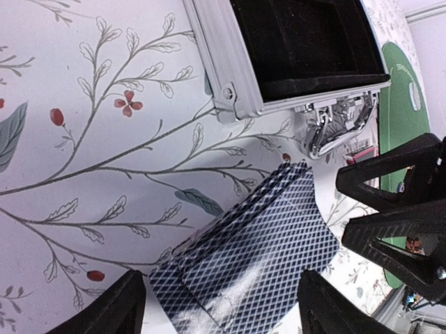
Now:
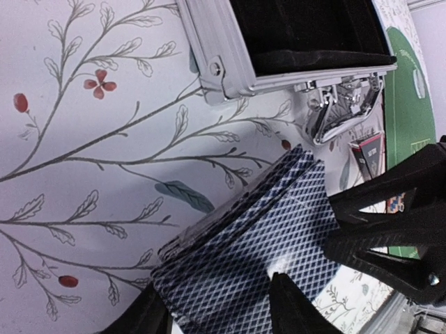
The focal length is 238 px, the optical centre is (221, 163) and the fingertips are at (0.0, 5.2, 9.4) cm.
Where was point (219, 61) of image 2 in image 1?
[231, 87]
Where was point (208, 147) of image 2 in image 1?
[219, 160]
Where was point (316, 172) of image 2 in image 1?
[305, 179]
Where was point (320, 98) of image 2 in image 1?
[316, 117]
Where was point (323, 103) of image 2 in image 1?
[320, 122]
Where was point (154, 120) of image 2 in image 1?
[174, 136]
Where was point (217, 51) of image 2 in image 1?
[230, 78]
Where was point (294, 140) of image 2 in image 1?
[293, 154]
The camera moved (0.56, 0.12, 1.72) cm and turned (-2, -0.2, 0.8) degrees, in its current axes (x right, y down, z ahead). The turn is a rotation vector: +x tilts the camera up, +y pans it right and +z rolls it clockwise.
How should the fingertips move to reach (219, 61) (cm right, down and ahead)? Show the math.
Same point in image 1: (231, 87)
Lens distortion: too large to triangulate
Depth by eye ≈ 8.8 cm
Right of the camera ≈ -0.1 cm
Down from the camera ≈ -4.0 cm
Offset = (right, down, depth) - fingertips = (-0.1, -4.0, 8.8) - (0.0, 5.2, 9.4) = (-0.1, -9.2, -0.6) cm
Is that point where the fingertips would close? no
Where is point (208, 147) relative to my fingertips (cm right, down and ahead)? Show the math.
Same point in image 1: (219, 160)
Lens distortion: small
Without the rotation = (219, 160) rotated by (2, 0.2, -0.8) degrees = (220, 152)
Disparity in x = 220 - 208 = 12 px
Pixels from centre = 220 - 221 = -1 px
Depth = (focal length × move right - pixels from centre × move ahead) / disparity = (238 × 0.56 - (-1) × 1.72) / 12 = (133.28 - (-1.72)) / 12 = 135 / 12 = 11.2 cm
Right of the camera = (x - centre x) × depth / focal length = (208 - 221) × 11.2 / 238 = -0.6 cm
Down from the camera = (y - centre y) × depth / focal length = (147 - 163) × 11.2 / 238 = -0.8 cm
Offset = (right, down, depth) - fingertips = (-0.6, -0.8, 11.2) - (0.0, 5.2, 9.4) = (-0.6, -6.0, 1.8) cm
Is that point where the fingertips would close? no
